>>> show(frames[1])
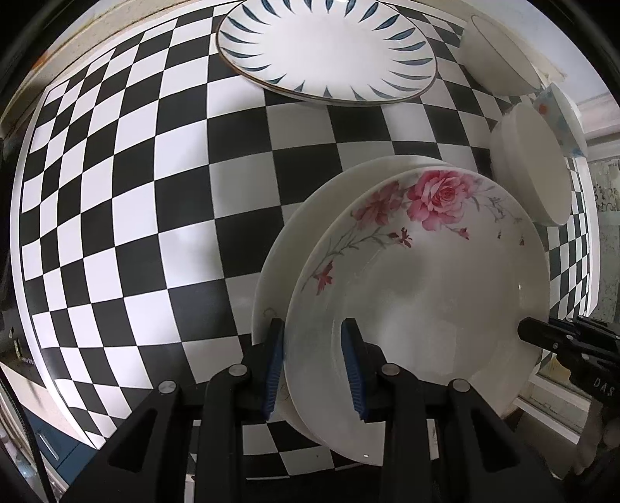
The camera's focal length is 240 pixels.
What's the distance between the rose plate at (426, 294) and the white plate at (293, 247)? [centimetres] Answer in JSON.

{"answer_cm": 10.0}

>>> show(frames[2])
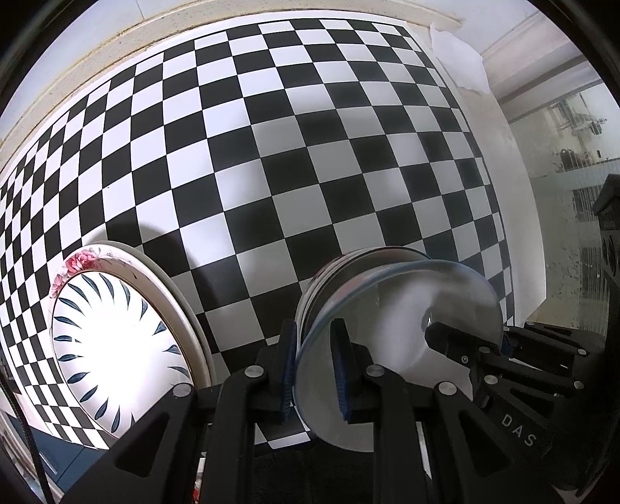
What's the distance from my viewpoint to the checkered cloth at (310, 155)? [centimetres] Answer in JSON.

{"answer_cm": 20.3}

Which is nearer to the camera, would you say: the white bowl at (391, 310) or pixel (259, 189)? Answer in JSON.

{"answer": "white bowl at (391, 310)"}

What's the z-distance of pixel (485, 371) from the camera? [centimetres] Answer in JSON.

{"answer_cm": 8.8}

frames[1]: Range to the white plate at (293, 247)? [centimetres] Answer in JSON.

{"answer_cm": 11.7}

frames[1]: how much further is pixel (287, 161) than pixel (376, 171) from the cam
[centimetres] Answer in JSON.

{"answer_cm": 3.3}

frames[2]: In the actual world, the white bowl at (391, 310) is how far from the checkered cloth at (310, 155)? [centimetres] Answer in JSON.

{"answer_cm": 15.1}

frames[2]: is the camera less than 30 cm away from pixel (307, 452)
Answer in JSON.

{"answer": true}

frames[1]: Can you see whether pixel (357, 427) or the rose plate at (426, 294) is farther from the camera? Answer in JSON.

{"answer": "rose plate at (426, 294)"}

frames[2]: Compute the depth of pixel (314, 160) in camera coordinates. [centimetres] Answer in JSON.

{"answer_cm": 20.3}

